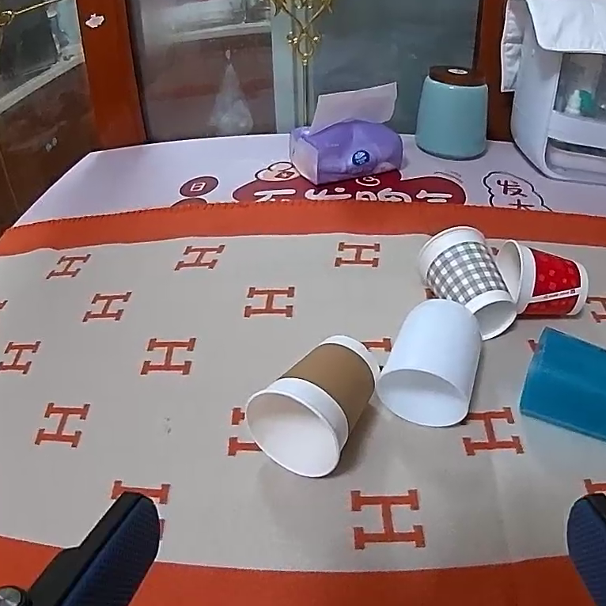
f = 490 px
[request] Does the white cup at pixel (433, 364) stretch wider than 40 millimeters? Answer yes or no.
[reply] yes
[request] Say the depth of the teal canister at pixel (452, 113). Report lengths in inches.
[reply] 25.7 inches
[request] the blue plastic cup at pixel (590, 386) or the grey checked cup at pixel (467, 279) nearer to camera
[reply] the blue plastic cup
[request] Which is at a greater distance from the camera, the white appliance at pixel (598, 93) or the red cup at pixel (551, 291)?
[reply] the white appliance
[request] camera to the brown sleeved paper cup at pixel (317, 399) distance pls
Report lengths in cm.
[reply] 29.5 centimeters
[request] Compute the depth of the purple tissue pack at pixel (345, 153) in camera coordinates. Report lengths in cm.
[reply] 61.4 centimeters
